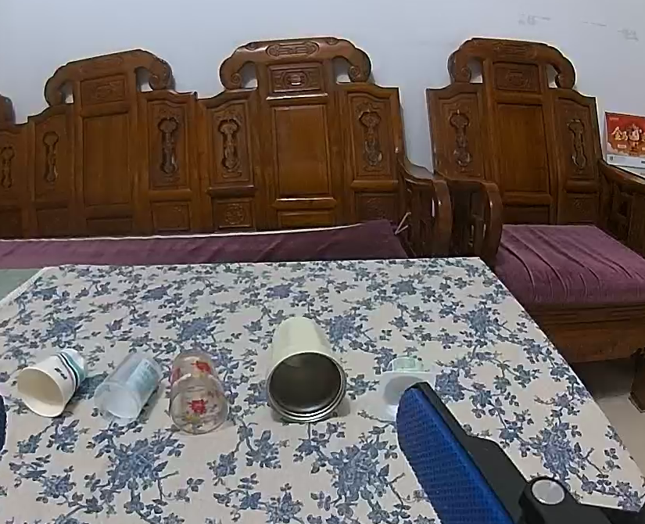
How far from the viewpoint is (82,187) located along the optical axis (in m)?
1.61

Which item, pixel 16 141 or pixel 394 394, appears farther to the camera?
pixel 16 141

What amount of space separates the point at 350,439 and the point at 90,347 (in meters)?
0.42

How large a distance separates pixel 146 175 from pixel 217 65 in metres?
0.47

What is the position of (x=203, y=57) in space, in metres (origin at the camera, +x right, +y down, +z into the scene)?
(-0.395, -0.730, 1.567)

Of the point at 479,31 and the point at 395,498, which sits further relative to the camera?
the point at 479,31

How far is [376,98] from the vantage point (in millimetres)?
1587

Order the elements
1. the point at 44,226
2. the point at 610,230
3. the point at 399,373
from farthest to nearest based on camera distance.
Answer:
the point at 44,226 → the point at 610,230 → the point at 399,373

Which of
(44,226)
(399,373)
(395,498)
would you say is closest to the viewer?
(395,498)

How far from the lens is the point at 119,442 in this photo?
476 mm

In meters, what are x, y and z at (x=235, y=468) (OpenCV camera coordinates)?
(-0.080, 0.211, 0.456)

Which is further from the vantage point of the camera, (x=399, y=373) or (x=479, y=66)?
(x=479, y=66)

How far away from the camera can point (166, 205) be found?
1.61 meters

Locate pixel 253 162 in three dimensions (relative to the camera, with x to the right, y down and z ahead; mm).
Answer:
(-229, -340, 1611)

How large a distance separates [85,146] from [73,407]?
135.7 cm

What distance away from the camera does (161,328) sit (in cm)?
73.3

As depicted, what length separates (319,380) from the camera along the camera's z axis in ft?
1.79

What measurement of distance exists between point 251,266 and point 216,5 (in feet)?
3.52

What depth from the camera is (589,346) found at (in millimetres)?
1122

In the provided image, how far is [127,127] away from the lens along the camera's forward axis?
1.59 metres

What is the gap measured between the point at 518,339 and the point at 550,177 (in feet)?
3.74

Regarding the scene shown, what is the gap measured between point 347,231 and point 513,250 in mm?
529

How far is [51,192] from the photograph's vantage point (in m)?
1.61
